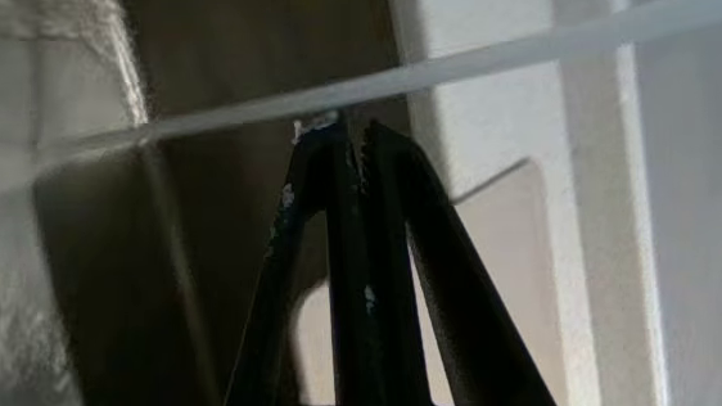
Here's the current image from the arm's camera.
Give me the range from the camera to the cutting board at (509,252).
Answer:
0.509 meters.
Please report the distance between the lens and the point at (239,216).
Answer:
0.542 meters.
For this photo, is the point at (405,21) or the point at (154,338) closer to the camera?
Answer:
The point at (405,21).
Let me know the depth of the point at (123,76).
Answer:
0.541 meters.
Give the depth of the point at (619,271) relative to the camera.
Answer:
0.601 meters.
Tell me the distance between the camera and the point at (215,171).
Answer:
0.539 meters.
